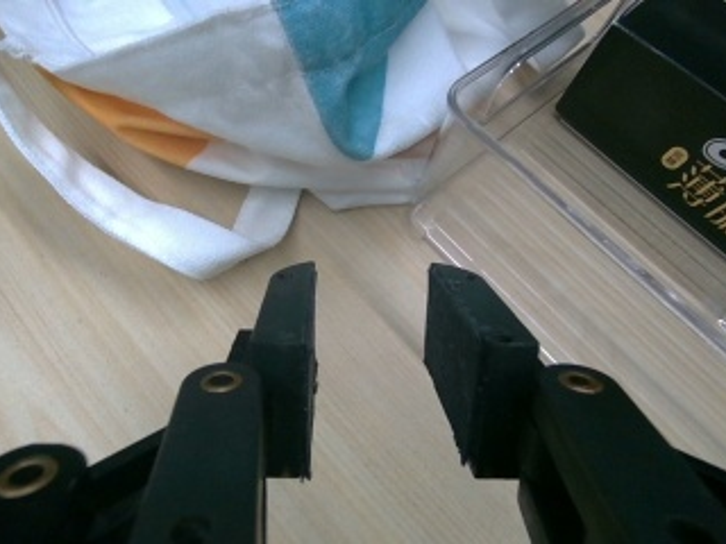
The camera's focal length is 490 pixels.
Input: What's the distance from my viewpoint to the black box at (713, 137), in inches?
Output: 7.9 inches from the camera.
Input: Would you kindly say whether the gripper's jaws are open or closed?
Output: The gripper's jaws are open, with nothing held between them.
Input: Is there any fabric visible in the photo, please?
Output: Yes, there is.
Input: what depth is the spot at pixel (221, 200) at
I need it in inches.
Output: The depth is 8.5 inches.
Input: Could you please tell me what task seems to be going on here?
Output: The robot gripper seems to be positioned over a table, possibly about to handle one of the items on it.
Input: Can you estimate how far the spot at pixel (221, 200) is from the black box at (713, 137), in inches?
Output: Estimated: 7.9 inches.
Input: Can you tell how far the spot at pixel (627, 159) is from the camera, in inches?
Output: I'd say 9.3 inches.
